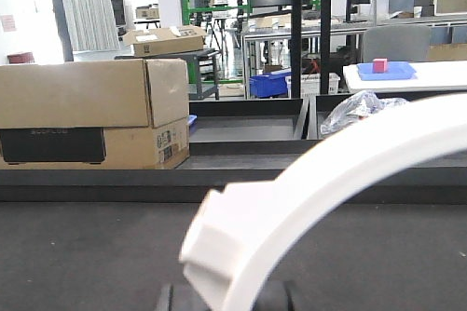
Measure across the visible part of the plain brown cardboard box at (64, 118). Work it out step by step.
Physical size ~ 21.6 cm
Edges: (63, 64), (66, 167)
Size in pixels = sqrt((66 - 63)**2 + (167 - 64)**2) = 103 px
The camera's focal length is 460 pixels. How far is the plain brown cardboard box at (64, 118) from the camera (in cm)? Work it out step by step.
Distance = focal length * physical size / size in pixels = 460 * 21.6 / 103 = 96.5 cm
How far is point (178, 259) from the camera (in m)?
0.765
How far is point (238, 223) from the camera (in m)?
0.089
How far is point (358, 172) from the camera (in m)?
0.082
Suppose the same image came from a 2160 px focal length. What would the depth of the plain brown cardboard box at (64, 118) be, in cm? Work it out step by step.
Distance = focal length * physical size / size in pixels = 2160 * 21.6 / 103 = 453.0 cm
